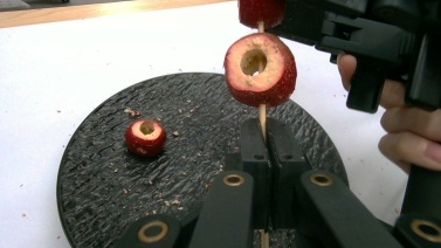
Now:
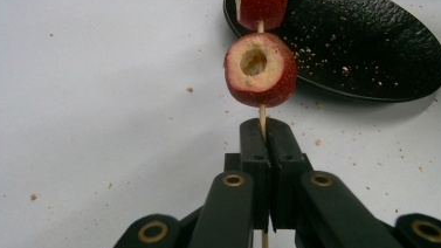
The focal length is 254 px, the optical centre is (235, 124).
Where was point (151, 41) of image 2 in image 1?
out of view
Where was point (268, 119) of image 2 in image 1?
on the gripper
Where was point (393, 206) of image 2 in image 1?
out of view
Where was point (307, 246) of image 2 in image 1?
on the gripper
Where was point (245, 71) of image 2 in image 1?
moved
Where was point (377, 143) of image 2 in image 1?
out of view
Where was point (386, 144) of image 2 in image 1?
out of view
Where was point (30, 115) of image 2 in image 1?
out of view
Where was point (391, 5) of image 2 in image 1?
[299, 112]
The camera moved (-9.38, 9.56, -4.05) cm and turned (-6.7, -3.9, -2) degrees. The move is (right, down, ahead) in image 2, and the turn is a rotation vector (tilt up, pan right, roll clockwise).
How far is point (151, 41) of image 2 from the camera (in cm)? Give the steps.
Match in image 1: out of view, so can't triangulate
Depth by eye ≈ 21.3 cm
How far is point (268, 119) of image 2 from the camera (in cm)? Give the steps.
Match in image 1: it moves with the camera, so can't triangulate
Depth by eye ≈ 10.6 cm
